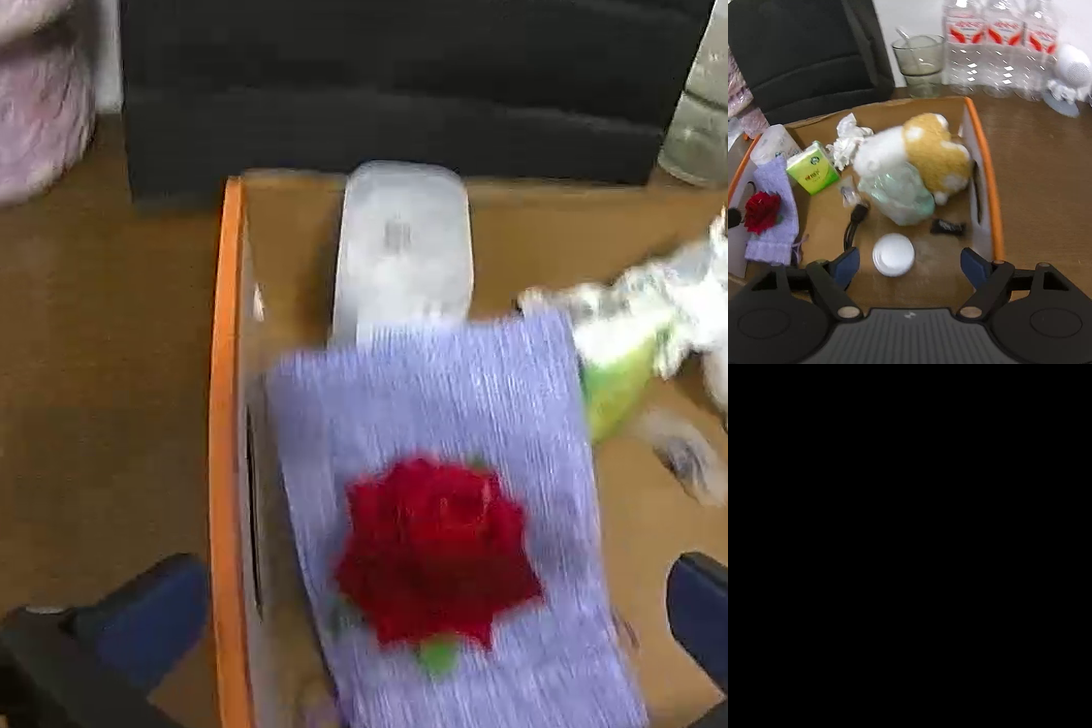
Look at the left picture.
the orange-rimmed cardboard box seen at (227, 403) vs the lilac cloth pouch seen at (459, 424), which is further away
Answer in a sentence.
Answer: That would be the lilac cloth pouch.
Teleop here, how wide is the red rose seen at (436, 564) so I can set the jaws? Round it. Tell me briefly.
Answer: Somewhere near 5 cm.
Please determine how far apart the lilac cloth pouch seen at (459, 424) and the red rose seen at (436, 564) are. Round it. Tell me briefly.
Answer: ~5 cm
